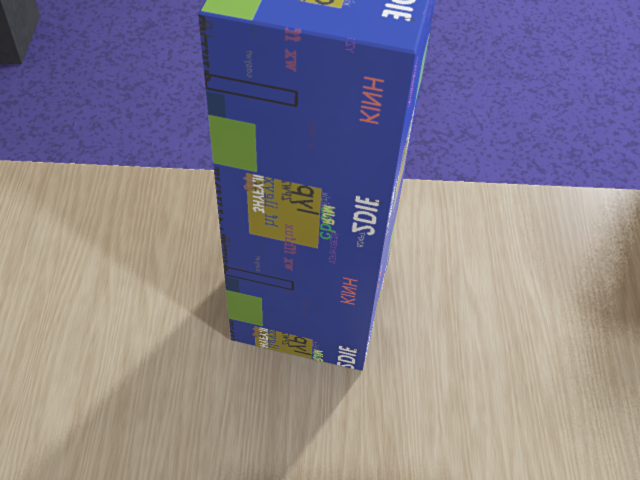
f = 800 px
Would you say the surface at x=222, y=62 lies more than 20 inches from where the camera is?
Nope.
Which has the lower depth value, the box near x=310, y=161 or the surface at x=72, y=151?
box near x=310, y=161
What's the length of the vector from the box near x=310, y=161 to the surface at x=72, y=151? In inches, please. Leave out the unit.
49.2
What's the camera depth reading for the surface at x=599, y=177? In inches, please. Leave out the unit.
57.4
Compute the depth difference, the surface at x=33, y=149 minus the surface at x=231, y=172. In inches, please. Leave out the unit.
45.1
The surface at x=214, y=267 or the surface at x=358, y=64: which one is farther away from the camera?
surface at x=214, y=267
distance the surface at x=358, y=64 and the surface at x=214, y=267
In inches, please. Leave out the unit.
8.3
